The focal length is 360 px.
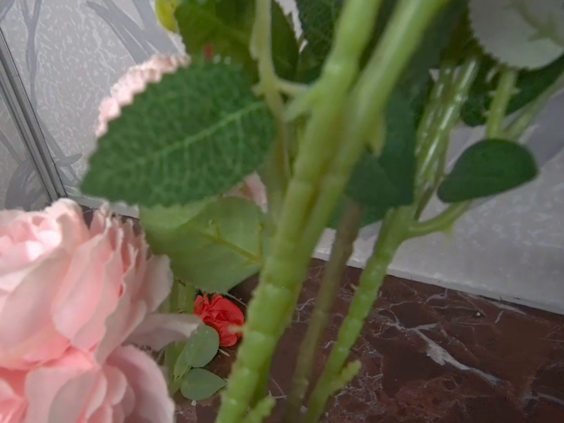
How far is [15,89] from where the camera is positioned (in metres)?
0.591

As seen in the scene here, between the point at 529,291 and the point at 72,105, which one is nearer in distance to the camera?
the point at 529,291

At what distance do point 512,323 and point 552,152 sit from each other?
0.599 feet

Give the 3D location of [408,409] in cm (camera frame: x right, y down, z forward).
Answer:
(12.2, 19.2, 41.6)

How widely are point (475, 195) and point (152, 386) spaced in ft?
0.304

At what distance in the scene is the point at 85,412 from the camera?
0.070 metres

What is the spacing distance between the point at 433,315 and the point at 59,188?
2.354 feet

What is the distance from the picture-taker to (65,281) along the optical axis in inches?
2.77

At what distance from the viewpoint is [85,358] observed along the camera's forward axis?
7.2 cm

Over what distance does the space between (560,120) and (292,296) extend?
467 mm

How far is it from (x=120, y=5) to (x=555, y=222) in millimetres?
586

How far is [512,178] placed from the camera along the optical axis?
0.106 m

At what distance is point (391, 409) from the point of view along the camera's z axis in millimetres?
413

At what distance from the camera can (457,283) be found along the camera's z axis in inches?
21.87

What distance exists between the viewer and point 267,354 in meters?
0.071

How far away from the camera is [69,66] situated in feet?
1.824

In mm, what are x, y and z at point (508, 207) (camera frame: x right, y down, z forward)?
(243, -1, 507)

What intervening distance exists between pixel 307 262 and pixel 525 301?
563 mm

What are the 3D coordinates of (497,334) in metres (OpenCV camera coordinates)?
(0.232, 0.135, 0.495)
